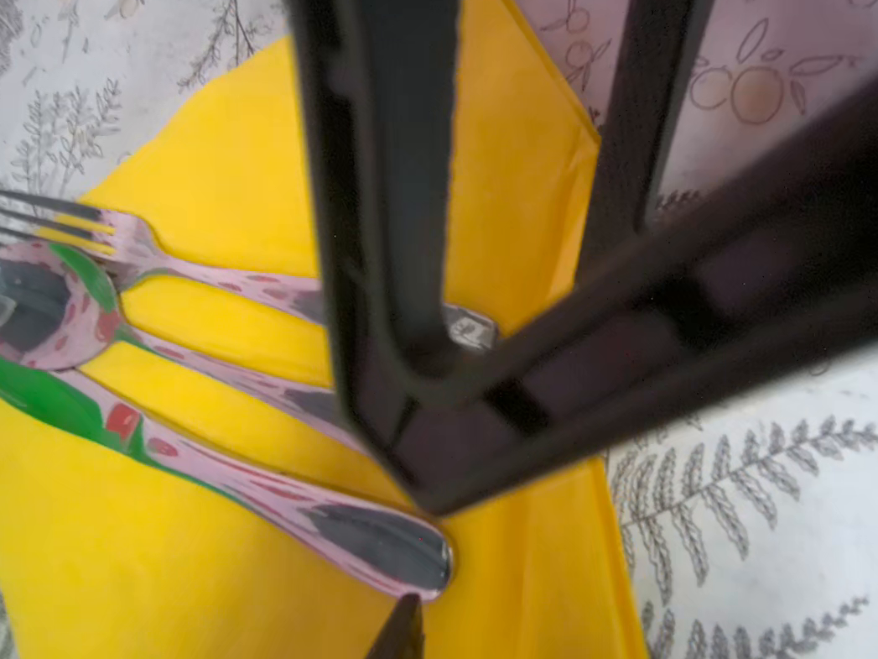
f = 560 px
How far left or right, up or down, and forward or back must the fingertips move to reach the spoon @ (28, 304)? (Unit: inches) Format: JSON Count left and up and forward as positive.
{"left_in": 5.3, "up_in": 0.7, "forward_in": 3.2}

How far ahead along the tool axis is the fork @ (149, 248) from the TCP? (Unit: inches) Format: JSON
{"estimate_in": 3.8}

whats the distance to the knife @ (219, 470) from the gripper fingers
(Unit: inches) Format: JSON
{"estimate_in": 3.7}

